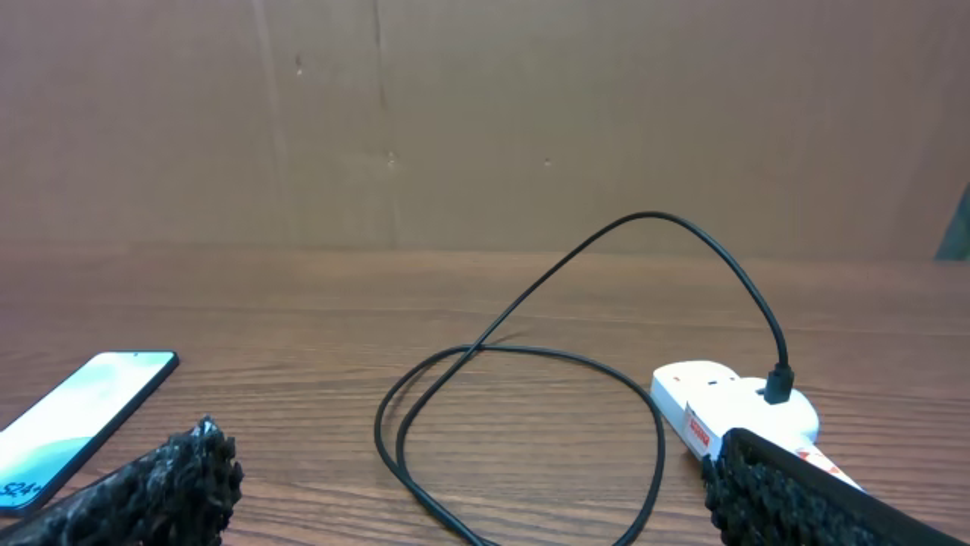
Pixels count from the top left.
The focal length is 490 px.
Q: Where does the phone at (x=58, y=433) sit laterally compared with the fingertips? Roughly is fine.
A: Left: 12 in.
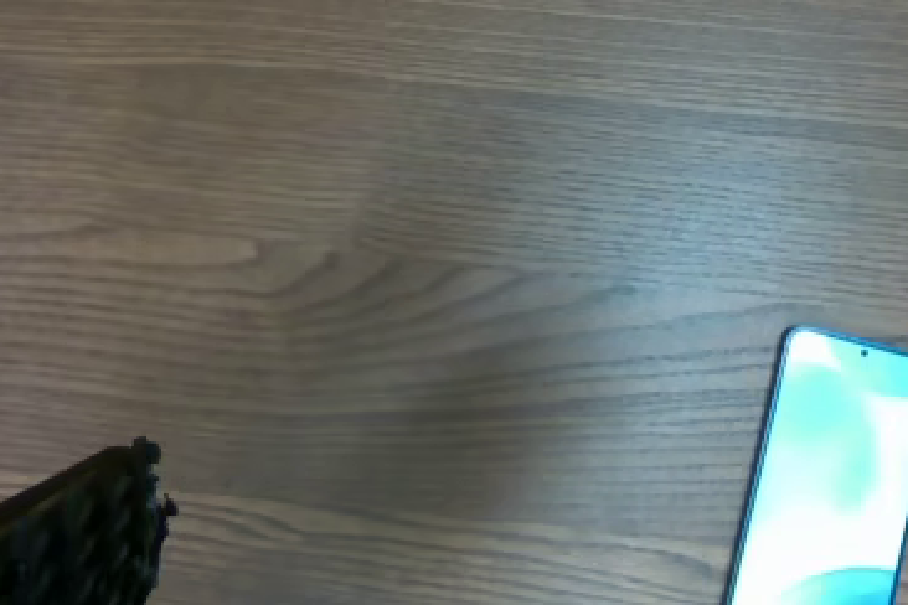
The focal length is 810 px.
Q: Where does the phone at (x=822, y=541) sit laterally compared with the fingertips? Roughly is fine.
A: Right: 5 in.
